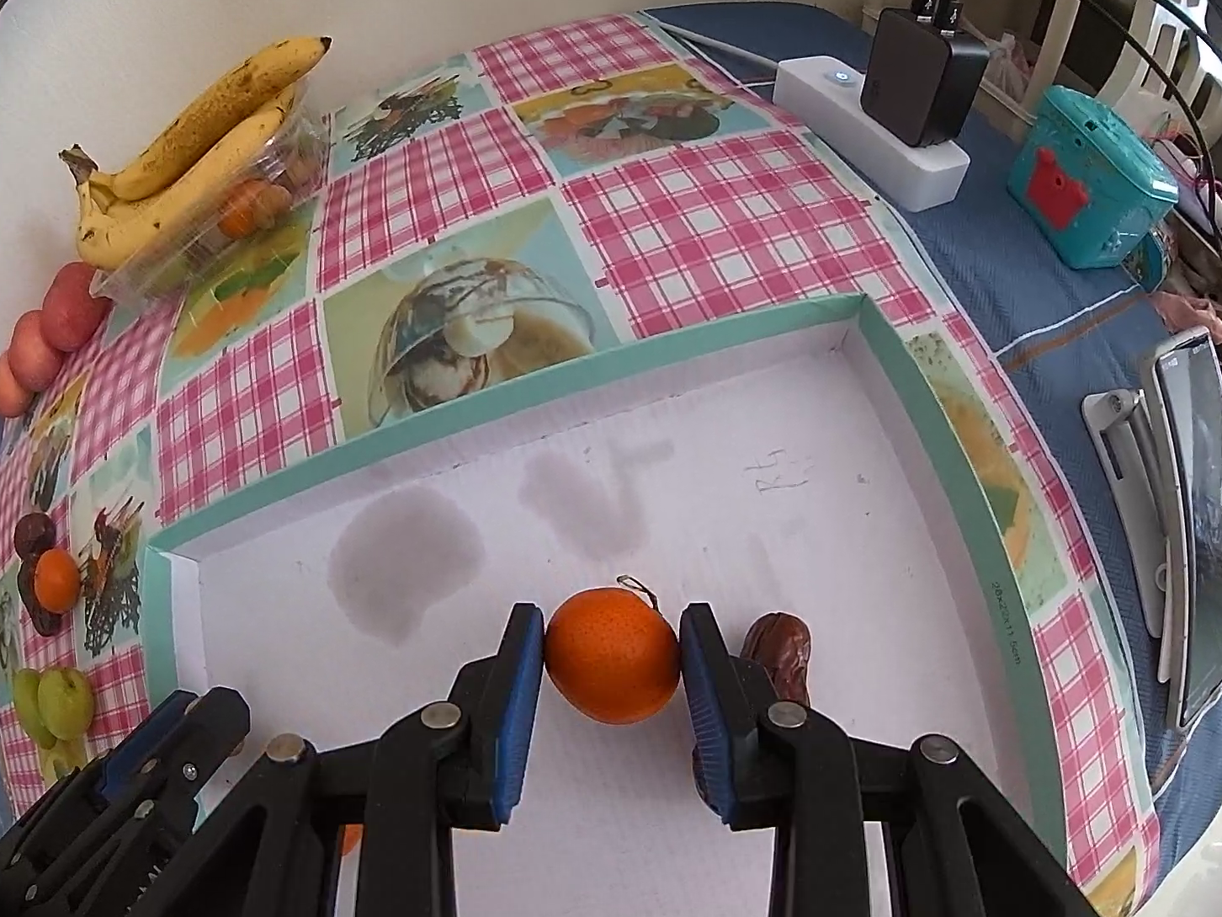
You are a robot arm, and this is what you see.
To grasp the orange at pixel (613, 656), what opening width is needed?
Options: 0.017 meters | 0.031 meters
0.031 meters
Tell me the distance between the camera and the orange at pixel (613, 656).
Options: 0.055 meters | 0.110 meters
0.110 meters
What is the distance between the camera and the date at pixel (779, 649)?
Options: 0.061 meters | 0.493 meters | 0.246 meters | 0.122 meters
0.122 meters
